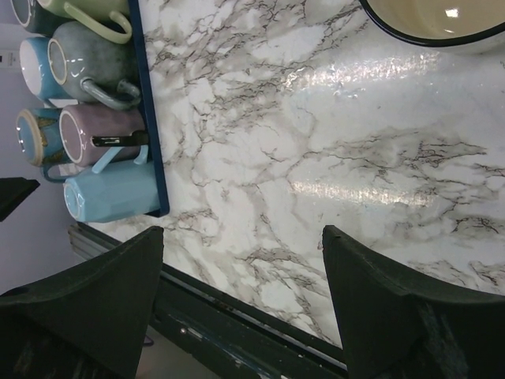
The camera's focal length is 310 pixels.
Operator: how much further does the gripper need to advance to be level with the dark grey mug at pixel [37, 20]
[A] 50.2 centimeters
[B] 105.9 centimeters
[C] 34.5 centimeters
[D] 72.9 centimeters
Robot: [C] 34.5 centimeters
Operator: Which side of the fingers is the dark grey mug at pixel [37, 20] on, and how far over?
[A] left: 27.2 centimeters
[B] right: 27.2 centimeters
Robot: [A] left: 27.2 centimeters
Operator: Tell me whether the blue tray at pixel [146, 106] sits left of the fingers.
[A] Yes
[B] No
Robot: [A] Yes
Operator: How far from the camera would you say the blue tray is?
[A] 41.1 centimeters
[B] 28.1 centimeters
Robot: [A] 41.1 centimeters
